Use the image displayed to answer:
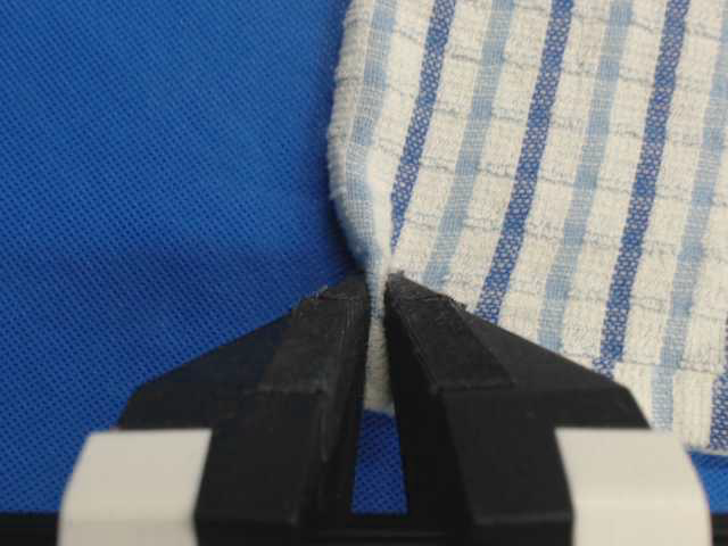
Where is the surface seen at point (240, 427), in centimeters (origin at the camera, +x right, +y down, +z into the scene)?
(-1.2, 1.7, 7.7)

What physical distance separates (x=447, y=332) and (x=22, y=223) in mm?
104

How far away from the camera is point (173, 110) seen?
0.540ft

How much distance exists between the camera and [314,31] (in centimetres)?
16.8

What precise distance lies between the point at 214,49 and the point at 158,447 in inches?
4.54

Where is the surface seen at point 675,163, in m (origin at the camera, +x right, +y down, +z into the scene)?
(0.073, -0.023, 0.163)

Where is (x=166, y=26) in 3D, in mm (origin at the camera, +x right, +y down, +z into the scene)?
(-43, -55, 166)

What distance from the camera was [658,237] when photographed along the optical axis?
0.160m

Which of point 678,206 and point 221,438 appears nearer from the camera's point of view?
point 221,438

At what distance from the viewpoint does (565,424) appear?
76 millimetres

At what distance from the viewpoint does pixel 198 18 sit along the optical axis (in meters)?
0.166

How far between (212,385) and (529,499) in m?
0.041

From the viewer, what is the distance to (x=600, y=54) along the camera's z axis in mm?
168

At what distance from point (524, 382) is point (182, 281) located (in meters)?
0.097

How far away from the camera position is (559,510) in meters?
0.065

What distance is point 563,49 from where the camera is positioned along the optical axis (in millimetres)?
168

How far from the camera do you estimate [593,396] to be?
0.081 meters

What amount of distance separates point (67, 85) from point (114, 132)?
0.015 meters

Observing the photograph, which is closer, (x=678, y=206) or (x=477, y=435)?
(x=477, y=435)

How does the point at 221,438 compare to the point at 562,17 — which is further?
the point at 562,17

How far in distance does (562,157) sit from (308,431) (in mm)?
110
